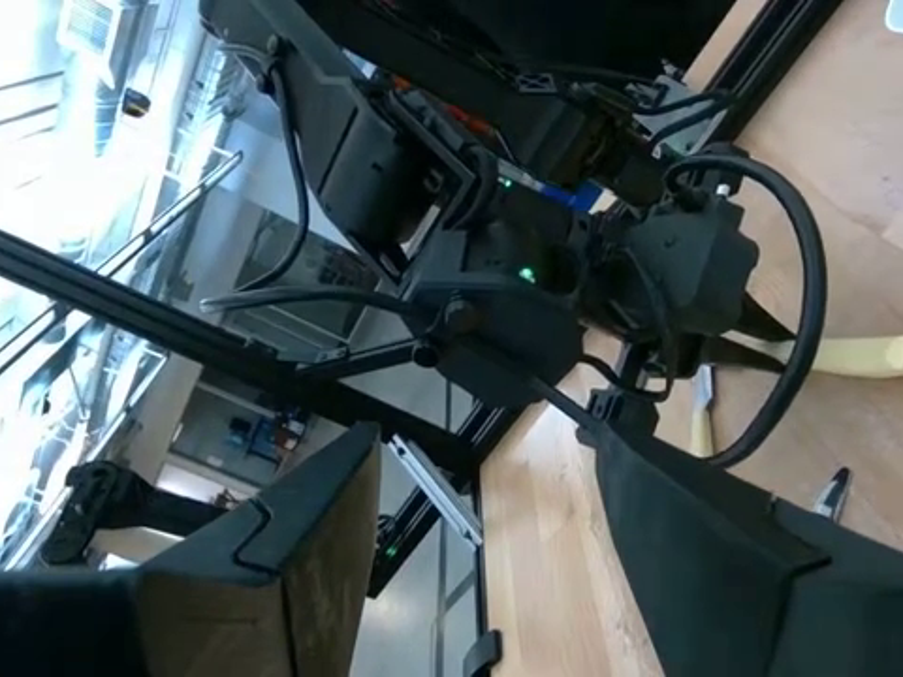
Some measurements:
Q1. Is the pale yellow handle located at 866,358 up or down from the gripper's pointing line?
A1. Move down.

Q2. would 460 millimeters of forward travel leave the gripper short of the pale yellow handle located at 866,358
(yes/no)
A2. No

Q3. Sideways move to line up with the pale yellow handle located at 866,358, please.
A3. Estimate: 213 millimeters right.

